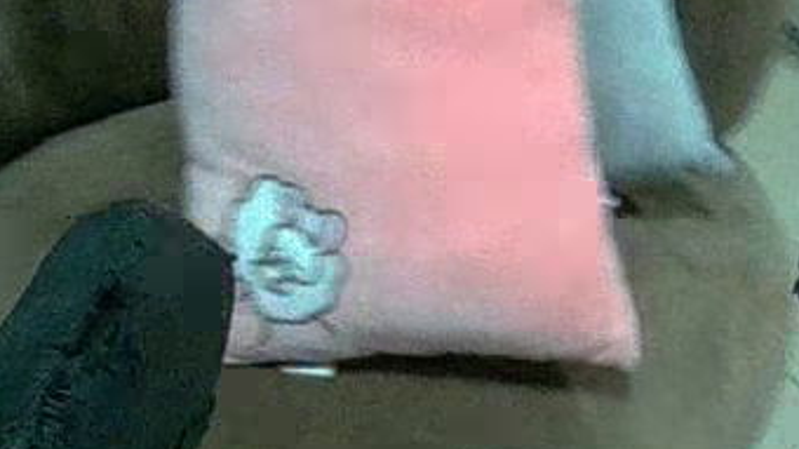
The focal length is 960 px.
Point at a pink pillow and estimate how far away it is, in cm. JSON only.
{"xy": [400, 64], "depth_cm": 53.3}
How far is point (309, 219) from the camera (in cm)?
54.0
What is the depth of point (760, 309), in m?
0.685
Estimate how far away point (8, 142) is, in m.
0.772
